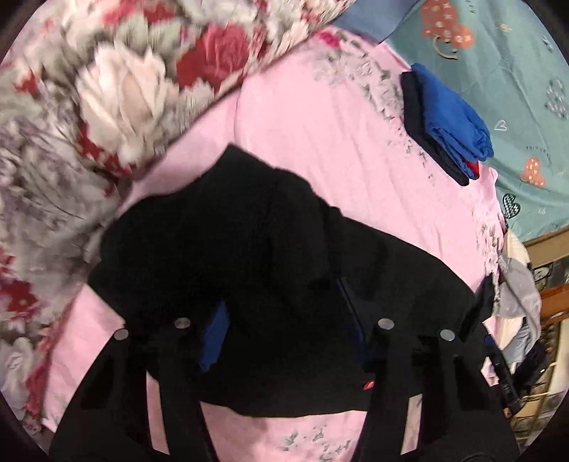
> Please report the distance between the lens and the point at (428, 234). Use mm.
~274 mm
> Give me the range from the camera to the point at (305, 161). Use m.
~0.206 m
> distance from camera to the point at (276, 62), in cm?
~22.1 cm
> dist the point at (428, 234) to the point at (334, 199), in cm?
~18.1 cm
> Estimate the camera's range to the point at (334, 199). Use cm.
~21.1 cm
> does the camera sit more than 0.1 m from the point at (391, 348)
no
